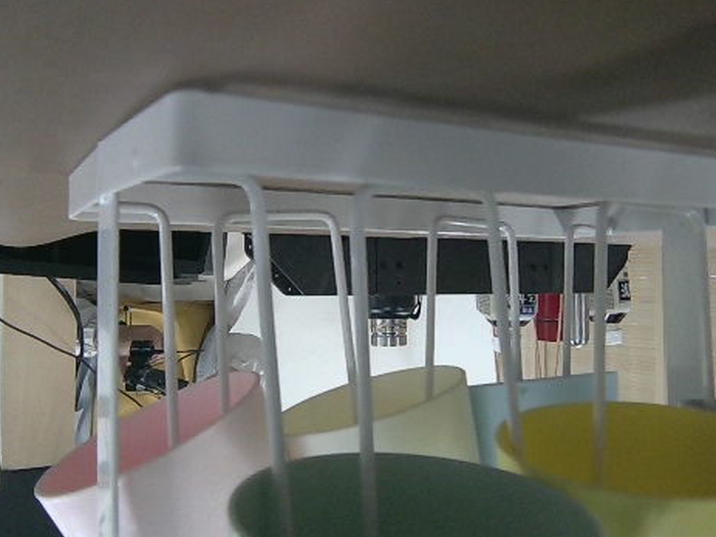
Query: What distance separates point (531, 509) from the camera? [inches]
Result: 6.3 inches
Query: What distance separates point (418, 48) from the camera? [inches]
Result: 4.2 inches
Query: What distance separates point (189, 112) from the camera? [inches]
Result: 4.9 inches
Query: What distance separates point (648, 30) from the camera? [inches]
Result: 3.9 inches
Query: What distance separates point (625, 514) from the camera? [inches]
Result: 6.0 inches
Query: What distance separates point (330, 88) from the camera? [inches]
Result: 5.0 inches
